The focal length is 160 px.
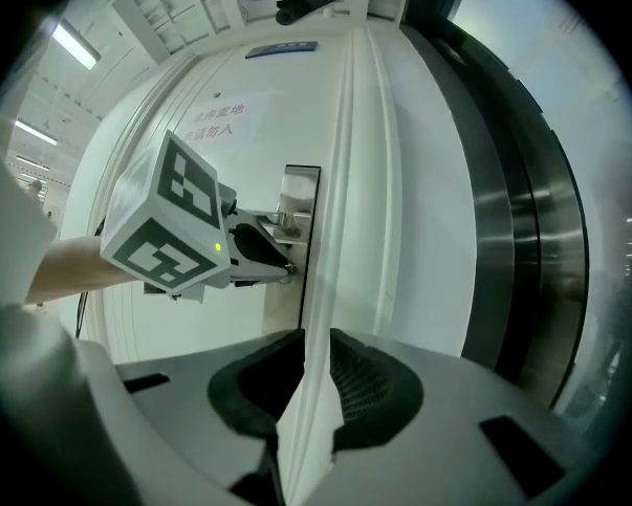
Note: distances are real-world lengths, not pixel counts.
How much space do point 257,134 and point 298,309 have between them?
38.8 cm

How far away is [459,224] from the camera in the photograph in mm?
228

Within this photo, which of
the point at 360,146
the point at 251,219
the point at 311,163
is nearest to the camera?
the point at 251,219

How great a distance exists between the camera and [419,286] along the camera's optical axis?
0.22m

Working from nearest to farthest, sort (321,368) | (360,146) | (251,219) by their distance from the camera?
(251,219), (321,368), (360,146)

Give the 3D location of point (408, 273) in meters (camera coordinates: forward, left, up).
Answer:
(0.223, -0.143, -0.032)

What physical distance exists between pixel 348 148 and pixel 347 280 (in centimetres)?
22.9

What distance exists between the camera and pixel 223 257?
0.293 feet

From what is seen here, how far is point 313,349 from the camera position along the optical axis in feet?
0.73

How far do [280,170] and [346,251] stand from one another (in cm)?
20.9

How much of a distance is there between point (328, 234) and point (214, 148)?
0.36 metres

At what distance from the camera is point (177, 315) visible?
27.3 cm

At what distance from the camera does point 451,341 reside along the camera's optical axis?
0.21m

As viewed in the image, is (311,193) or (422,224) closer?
(422,224)

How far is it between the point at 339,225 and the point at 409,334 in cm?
20.7

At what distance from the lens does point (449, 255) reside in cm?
22.4

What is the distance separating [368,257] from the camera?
0.21m

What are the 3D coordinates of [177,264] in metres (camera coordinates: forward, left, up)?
(0.077, 0.083, -0.007)

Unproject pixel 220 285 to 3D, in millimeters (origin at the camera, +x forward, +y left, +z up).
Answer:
(127, 84, -29)

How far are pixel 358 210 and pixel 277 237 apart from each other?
141 mm

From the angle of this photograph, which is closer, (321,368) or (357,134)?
(321,368)

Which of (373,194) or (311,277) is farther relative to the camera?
(311,277)

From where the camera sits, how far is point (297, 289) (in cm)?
25.5
